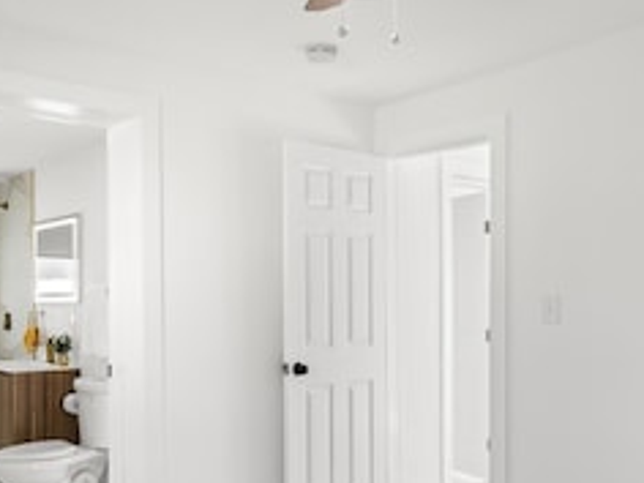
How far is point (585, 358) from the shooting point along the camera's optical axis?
11.3 feet

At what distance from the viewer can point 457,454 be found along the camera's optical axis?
18.6ft

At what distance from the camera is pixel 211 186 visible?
12.2ft

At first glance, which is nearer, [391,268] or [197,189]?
[197,189]

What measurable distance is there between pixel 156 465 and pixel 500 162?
2.12m

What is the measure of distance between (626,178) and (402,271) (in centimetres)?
144

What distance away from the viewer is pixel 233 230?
377 centimetres

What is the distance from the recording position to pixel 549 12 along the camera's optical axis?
316cm

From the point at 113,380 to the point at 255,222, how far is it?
1.03 metres

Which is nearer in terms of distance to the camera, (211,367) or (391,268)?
(211,367)

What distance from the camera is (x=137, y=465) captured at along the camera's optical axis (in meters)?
3.36

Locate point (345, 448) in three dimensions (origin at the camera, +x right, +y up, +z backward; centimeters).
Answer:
(11, -108, -397)

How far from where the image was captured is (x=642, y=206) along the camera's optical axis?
3.33 m

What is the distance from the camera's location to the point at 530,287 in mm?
3681

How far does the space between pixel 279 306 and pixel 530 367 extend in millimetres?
1225

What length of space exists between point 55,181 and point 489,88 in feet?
10.4

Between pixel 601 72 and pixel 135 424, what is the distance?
8.27 ft

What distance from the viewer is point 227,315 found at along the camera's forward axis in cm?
371

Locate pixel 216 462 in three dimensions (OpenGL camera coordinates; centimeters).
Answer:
(-50, -106, -360)

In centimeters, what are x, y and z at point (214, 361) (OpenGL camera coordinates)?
(-52, -58, -363)
